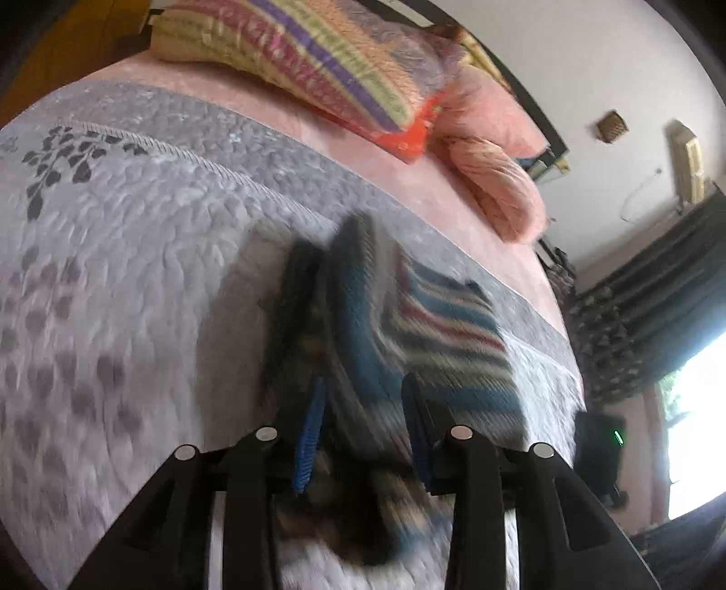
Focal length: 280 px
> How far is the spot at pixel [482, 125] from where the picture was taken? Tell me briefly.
0.64 m from the camera.
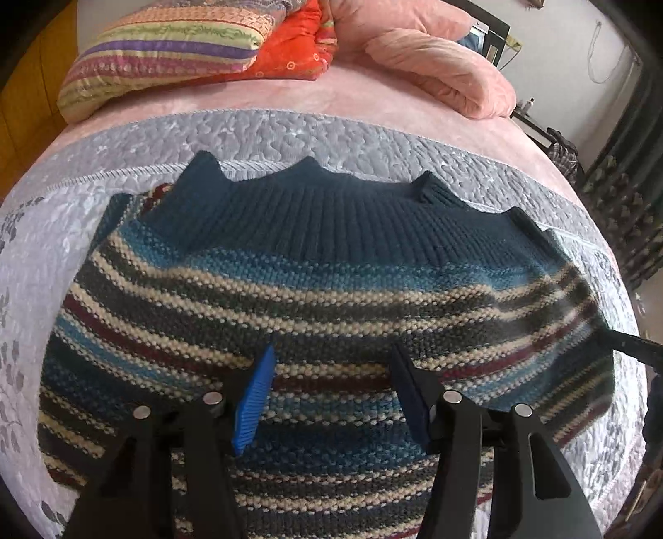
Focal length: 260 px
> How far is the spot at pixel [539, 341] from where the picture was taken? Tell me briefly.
0.14 m from the camera.
